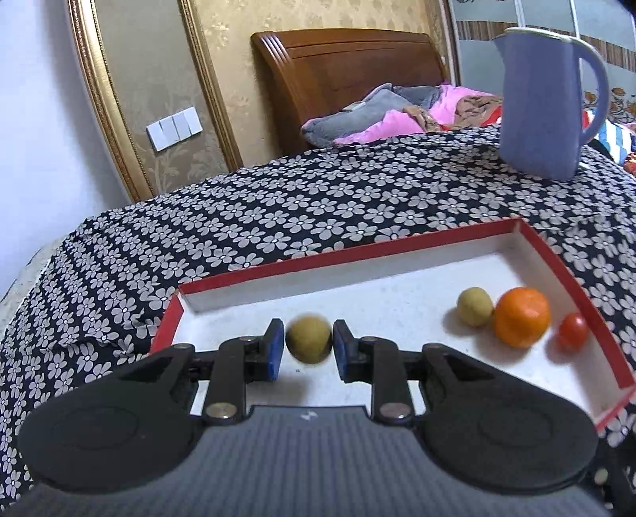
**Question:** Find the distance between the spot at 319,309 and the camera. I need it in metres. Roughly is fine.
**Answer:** Roughly 0.23 m.

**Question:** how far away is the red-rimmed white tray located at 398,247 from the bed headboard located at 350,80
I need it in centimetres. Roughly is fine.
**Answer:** They're about 127 cm apart.

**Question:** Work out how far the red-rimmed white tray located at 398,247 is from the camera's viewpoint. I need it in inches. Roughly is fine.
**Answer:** It's roughly 9 in from the lens.

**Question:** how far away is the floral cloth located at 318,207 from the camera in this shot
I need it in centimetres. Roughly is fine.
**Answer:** Maybe 37 cm.

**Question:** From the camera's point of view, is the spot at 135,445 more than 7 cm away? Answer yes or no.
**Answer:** no

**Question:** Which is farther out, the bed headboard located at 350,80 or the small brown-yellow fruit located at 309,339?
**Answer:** The bed headboard sits farther back.

